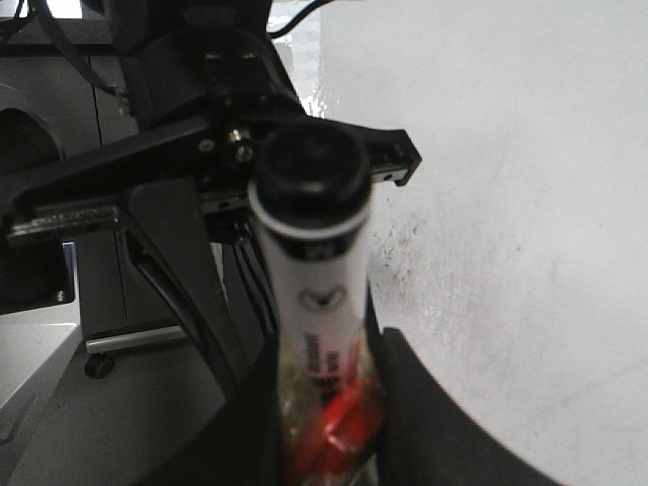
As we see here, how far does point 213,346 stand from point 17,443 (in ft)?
1.42

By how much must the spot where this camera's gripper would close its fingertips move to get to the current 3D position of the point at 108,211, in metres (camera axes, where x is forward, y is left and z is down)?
(0.048, 0.074, -0.039)

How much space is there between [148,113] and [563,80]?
0.830ft

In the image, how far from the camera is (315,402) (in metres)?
0.08

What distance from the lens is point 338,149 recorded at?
0.06m

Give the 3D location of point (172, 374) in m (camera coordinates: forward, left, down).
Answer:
(1.287, 0.402, 0.366)

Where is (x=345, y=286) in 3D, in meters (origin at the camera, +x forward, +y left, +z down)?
(0.069, -0.002, 0.007)

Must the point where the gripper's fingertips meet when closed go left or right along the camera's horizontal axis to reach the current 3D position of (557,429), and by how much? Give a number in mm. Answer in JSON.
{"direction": "right", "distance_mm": 105}

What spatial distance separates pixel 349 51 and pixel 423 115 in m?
0.14

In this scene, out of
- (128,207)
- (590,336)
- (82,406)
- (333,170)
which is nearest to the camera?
(333,170)

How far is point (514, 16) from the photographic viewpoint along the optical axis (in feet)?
1.18

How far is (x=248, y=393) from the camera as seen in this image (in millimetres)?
84

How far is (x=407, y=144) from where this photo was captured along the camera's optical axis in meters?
0.20

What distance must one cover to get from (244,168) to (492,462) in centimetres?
13.6

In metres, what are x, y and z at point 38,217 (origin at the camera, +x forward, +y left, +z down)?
(0.156, 0.090, -0.005)

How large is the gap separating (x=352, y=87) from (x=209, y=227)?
0.930 ft

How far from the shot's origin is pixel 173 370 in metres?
1.29

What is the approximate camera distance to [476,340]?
0.27m

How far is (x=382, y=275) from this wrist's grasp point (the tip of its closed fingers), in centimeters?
22.0

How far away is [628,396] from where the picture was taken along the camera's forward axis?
22.0cm

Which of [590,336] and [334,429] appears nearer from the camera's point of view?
[334,429]

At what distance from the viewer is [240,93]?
173 mm

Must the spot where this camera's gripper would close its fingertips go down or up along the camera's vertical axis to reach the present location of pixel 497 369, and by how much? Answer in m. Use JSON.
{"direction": "down", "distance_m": 0.039}

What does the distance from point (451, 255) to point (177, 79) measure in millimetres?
194

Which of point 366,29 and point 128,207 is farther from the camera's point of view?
point 366,29

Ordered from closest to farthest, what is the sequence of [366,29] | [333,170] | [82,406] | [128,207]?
[333,170] < [128,207] < [366,29] < [82,406]
